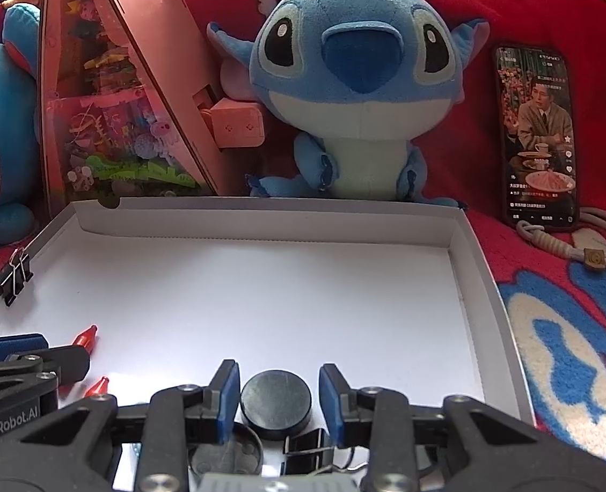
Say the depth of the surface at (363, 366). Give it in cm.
19.6
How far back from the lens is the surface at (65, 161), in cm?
28.9
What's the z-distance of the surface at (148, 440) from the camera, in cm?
6.6
